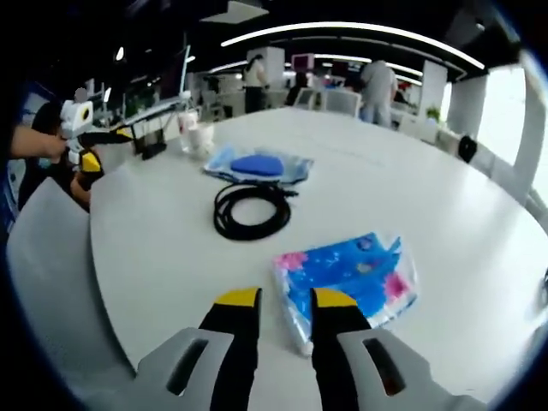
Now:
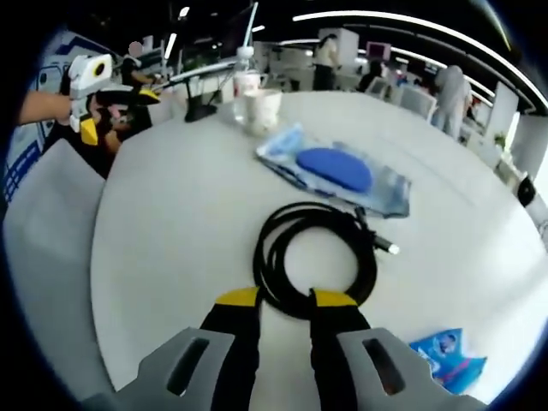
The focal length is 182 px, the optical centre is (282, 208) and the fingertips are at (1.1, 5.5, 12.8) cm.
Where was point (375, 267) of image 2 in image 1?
[289, 209]
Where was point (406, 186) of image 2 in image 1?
[308, 163]
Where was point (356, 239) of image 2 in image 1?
[273, 196]
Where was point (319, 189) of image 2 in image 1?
[247, 179]
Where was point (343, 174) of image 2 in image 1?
[263, 167]
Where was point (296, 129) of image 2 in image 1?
[228, 147]
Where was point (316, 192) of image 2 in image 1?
[245, 181]
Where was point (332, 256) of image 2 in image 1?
[260, 208]
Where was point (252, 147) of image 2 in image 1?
[199, 167]
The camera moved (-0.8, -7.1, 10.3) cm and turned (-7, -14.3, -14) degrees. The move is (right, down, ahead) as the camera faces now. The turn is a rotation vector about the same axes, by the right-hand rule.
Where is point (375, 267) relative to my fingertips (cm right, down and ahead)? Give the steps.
In image 1: (289, 209)
Lens distortion: too large to triangulate
Estimated depth ~ 13.4 cm
Right of the camera ~ 7.8 cm
Down from the camera ~ 5.0 cm
Offset = (right, down, depth) - fingertips = (7.8, 5.0, 13.4) - (1.1, 5.5, 12.8) = (6.7, -0.5, 0.6) cm
Between the fingers? no
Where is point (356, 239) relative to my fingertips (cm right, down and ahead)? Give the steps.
In image 1: (273, 196)
Lens distortion: small
Without the rotation = (273, 196) rotated by (7, 14.3, 14) degrees = (325, 177)
Parallax in y = 177 - 239 = -62 px
Pixels from centre = 177 - 208 = -31 px
Depth = (focal length * move down - pixels from centre * move ahead) / parallax = (182 * (-7.1) - (-31) * 10.3) / (-62) = (-1292.2 - (-319.3)) / (-62) = -972.9 / (-62) = 15.7 cm
Right of the camera ~ 6.8 cm
Down from the camera ~ 2.8 cm
Offset = (right, down, depth) - fingertips = (6.8, 2.8, 15.7) - (1.1, 5.5, 12.8) = (5.7, -2.7, 2.9) cm
Between the fingers? no
